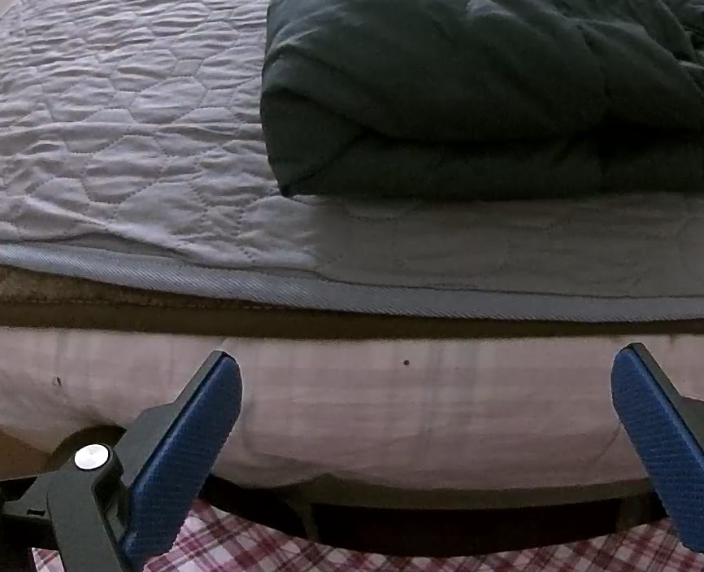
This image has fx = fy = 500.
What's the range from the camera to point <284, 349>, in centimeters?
21.9 centimeters

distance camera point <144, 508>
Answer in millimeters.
71 millimeters

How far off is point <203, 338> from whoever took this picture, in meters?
0.223 meters

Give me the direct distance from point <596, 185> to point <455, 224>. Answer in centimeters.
7.5 centimeters

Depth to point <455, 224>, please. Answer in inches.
9.0 inches

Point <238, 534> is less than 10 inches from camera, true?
yep

